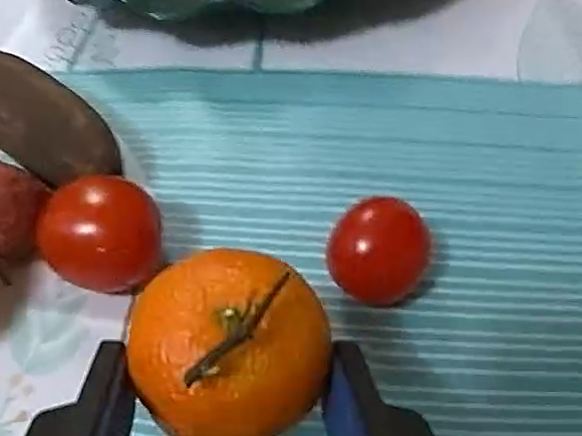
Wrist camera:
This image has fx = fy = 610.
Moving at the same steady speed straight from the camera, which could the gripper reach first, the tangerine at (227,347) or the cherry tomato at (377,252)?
The tangerine
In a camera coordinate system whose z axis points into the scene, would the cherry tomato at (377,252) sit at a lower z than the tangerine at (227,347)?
No
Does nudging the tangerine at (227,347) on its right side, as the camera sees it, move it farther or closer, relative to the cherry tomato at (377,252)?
Farther
